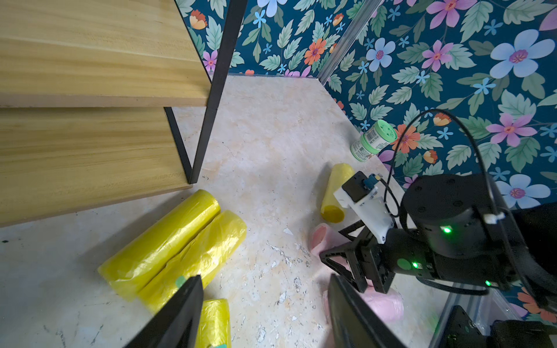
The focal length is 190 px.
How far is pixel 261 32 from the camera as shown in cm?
52.6

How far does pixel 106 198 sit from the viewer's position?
10.36 inches

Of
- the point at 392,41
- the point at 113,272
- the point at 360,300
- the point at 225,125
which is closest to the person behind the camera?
the point at 360,300

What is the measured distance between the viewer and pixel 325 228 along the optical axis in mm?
354

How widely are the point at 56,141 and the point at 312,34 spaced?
2.197ft

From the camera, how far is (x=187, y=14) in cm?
41.0

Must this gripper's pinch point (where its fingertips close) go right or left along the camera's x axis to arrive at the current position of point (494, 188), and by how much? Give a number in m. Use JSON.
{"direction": "right", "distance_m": 0.191}

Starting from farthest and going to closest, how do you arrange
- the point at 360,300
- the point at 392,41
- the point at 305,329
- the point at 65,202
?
the point at 392,41
the point at 305,329
the point at 65,202
the point at 360,300

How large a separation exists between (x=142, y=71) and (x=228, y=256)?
216 millimetres

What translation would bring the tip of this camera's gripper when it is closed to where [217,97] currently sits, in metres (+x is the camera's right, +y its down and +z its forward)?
(-0.052, -0.123, 0.098)

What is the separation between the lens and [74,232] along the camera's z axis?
0.782 feet

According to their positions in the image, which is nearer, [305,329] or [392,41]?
[305,329]

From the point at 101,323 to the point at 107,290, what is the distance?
3.0 centimetres

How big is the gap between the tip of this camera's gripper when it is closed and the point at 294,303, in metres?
0.253

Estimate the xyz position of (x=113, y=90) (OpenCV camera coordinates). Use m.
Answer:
(-0.124, -0.063, 0.155)

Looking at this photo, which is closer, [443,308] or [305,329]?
[305,329]

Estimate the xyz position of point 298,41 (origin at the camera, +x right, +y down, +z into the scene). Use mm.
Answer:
(93, -394, 609)

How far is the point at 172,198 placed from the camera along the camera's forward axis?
30.8cm

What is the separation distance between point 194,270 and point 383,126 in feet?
1.845

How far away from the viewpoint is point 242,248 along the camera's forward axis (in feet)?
1.027

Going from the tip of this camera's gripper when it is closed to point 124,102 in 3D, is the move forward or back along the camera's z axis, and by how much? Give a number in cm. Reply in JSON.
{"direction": "forward", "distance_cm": 6.4}

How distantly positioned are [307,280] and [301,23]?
62.9cm

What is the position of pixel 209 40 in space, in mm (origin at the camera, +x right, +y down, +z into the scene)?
(-144, -309, 473)

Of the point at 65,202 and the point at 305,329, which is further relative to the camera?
the point at 305,329

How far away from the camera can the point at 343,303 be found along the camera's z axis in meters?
0.072

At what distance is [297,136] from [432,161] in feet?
1.485

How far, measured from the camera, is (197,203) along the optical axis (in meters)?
0.273
